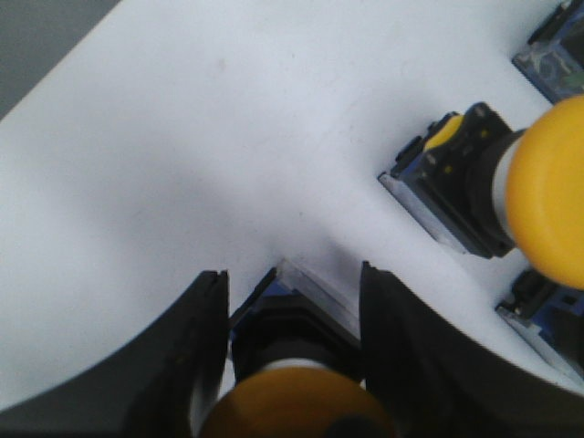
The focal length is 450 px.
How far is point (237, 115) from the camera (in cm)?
14.8
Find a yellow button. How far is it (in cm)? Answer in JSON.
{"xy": [544, 193], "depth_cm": 8.3}
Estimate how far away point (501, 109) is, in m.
0.161
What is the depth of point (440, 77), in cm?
15.7
